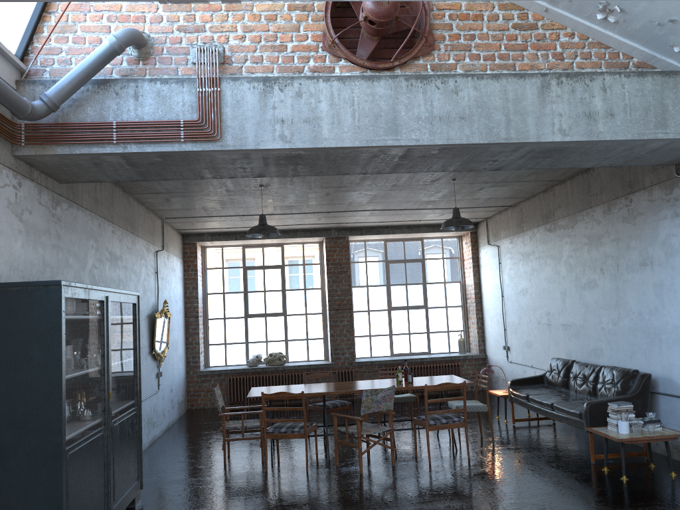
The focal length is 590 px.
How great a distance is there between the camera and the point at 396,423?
10.2 meters

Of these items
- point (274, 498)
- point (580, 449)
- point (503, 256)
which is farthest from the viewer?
point (503, 256)

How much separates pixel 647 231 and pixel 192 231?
29.6 feet

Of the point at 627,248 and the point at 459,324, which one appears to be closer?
the point at 627,248

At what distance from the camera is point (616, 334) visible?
26.8 ft

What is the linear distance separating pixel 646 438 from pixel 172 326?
28.0 feet

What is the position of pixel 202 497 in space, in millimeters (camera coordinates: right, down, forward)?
(-1513, 2670, 6496)

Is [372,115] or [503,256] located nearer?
[372,115]

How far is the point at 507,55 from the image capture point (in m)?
5.64

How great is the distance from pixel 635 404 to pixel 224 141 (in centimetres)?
572

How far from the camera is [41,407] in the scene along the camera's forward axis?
4.34 meters

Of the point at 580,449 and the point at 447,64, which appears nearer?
the point at 447,64

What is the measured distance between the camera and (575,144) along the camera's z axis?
5621 millimetres

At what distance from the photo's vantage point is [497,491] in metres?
6.15

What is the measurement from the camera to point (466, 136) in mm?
5404

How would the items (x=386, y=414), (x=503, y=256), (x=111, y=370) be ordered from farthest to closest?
(x=503, y=256) → (x=386, y=414) → (x=111, y=370)

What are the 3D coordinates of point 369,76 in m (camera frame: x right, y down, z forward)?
(0.27, -1.63, 5.38)

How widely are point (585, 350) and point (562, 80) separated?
16.3 ft

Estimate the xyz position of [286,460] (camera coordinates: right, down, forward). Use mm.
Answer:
(-721, 2773, 7944)

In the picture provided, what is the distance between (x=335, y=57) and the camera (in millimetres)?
5484

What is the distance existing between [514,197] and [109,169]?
7.55 m

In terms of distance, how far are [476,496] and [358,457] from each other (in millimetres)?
1600

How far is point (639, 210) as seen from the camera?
24.7 feet
